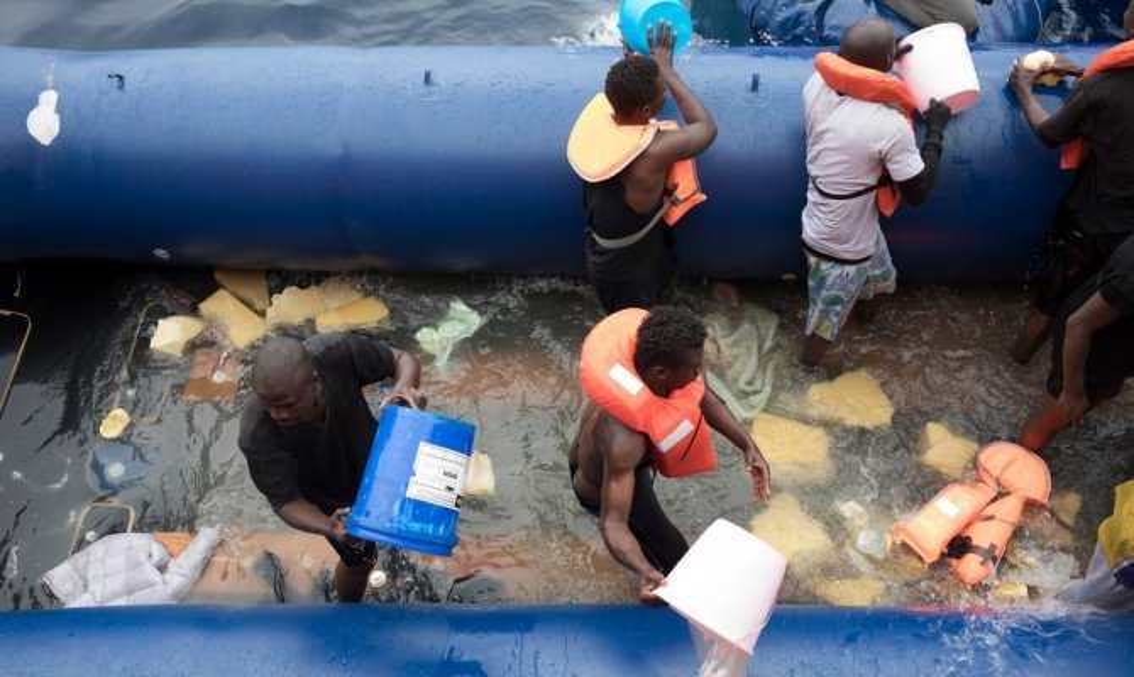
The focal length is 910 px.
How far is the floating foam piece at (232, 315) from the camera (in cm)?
402.0
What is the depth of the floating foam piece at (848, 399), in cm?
361.5
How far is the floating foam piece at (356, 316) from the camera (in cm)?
400.4
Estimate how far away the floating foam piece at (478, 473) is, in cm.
347.4
